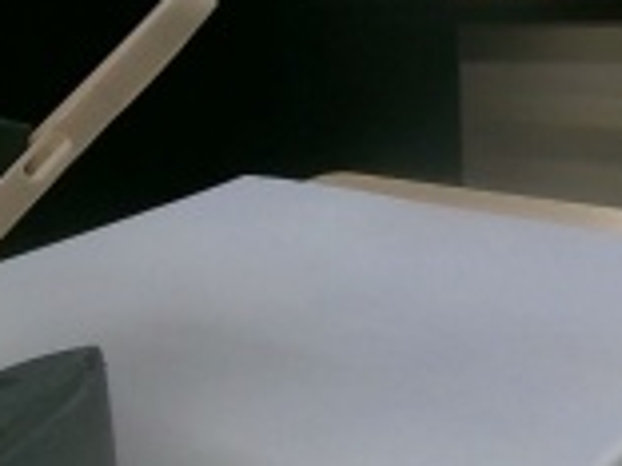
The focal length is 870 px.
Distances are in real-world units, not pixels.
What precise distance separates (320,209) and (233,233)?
0.225 feet

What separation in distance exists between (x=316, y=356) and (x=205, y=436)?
79 millimetres

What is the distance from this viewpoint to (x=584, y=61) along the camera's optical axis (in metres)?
1.656

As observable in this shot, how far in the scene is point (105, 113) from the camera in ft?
0.916

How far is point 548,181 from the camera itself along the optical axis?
1.804 m

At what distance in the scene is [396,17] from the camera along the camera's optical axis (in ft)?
4.999

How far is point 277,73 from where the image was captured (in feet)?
5.740

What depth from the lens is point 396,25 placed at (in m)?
1.529

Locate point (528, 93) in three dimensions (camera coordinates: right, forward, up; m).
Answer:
(0.449, 1.770, 0.286)

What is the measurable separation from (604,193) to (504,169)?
24.1 centimetres

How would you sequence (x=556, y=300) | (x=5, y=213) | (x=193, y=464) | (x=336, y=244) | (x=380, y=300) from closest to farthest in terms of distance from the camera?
(x=5, y=213)
(x=193, y=464)
(x=556, y=300)
(x=380, y=300)
(x=336, y=244)

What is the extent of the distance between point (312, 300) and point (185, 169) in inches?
53.51

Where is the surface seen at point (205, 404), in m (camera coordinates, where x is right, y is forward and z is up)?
(-0.047, 0.402, -0.079)

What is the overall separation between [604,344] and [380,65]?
4.059 feet

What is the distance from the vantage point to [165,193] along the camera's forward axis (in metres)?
1.839

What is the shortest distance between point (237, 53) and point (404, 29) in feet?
1.364

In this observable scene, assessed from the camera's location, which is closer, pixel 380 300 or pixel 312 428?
pixel 312 428

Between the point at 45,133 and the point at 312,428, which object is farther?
the point at 312,428

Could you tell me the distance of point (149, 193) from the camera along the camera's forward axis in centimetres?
182.6

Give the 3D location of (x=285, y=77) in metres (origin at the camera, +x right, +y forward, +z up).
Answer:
(-0.042, 1.741, 0.297)

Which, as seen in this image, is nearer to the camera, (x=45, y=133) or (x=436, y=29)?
(x=45, y=133)

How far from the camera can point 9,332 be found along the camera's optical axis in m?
0.529

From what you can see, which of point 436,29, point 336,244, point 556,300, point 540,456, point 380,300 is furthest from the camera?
point 436,29
